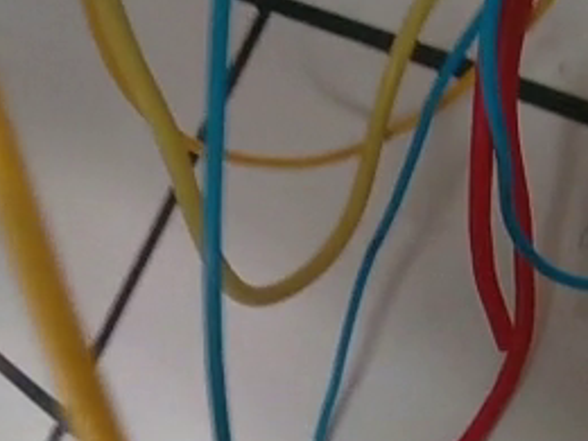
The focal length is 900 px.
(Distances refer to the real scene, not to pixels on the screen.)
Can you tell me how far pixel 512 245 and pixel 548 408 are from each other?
0.027 metres

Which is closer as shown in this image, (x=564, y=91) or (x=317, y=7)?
(x=564, y=91)

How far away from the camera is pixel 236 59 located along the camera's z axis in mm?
192

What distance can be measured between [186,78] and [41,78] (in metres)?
0.046

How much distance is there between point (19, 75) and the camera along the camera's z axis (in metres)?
0.227

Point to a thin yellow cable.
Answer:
(64, 381)

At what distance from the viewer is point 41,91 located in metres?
0.221

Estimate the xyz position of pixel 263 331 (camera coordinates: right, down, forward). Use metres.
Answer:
(-0.006, 0.022, 0.173)

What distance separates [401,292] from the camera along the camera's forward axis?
6.34 inches

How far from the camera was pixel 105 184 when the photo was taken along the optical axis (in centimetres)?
20.3

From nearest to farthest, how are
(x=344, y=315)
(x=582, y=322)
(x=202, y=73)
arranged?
(x=582, y=322)
(x=344, y=315)
(x=202, y=73)

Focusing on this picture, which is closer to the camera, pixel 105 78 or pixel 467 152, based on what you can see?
pixel 467 152

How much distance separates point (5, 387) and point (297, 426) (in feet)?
0.263

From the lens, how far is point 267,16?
0.625ft

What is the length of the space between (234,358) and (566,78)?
77 mm

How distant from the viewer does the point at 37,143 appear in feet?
0.713

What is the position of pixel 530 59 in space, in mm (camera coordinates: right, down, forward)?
(39, -26, 160)

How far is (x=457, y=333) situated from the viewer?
15.4 cm
